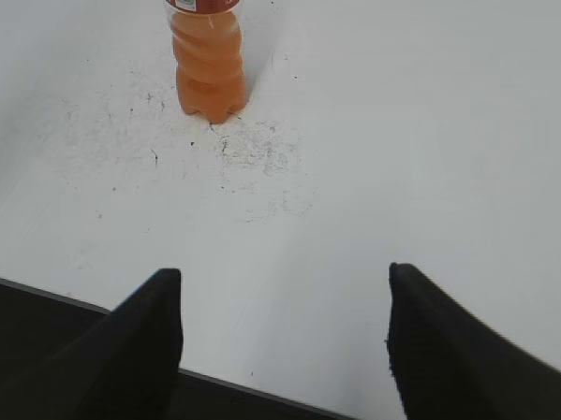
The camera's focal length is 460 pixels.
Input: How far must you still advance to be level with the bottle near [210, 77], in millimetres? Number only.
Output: 269
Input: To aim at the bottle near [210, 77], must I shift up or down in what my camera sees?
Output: up
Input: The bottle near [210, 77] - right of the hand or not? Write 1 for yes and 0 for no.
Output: 0
